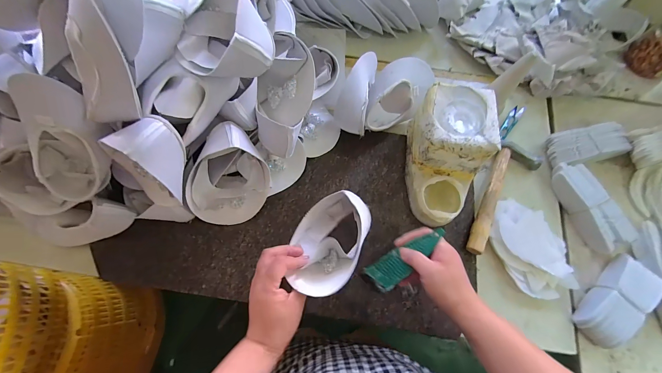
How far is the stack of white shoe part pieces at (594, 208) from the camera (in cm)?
50.4
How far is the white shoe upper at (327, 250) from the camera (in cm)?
40.4
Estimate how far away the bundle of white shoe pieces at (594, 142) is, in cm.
54.5
